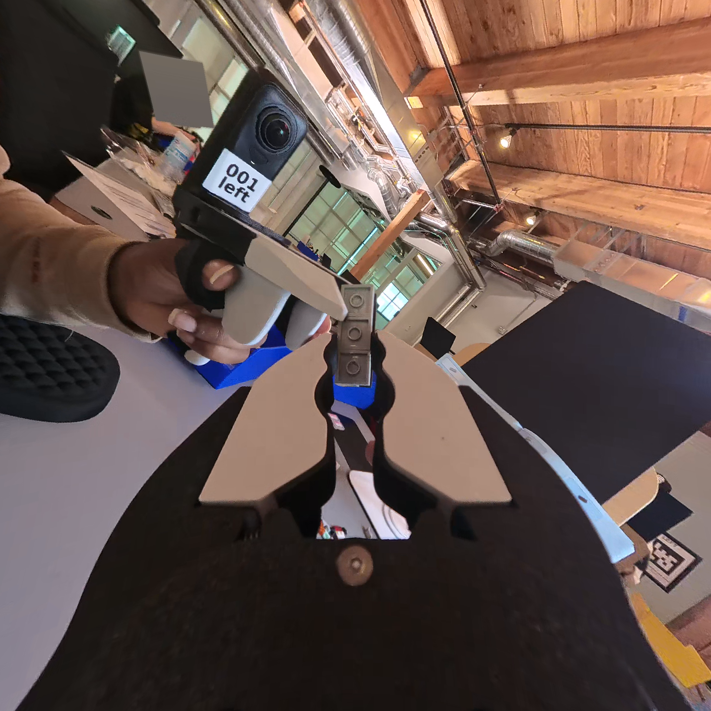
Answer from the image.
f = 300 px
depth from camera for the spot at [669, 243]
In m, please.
approximately 2.983 m
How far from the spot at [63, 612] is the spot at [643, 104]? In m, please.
approximately 3.775 m
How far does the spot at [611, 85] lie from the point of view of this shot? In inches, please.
approximately 77.1 in
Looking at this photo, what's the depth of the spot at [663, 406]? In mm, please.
approximately 435 mm
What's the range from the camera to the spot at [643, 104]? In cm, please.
approximately 226.9 cm
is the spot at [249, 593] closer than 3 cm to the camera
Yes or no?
no
